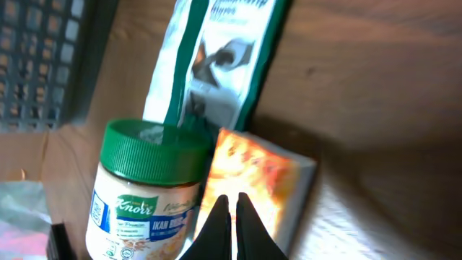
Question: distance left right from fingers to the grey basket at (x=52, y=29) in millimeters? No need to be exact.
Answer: 255 left

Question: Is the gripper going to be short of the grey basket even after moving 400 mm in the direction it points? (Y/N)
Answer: N

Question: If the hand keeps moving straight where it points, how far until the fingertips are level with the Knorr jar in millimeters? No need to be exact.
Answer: 34

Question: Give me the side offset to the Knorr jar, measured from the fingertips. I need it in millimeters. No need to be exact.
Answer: 43 left

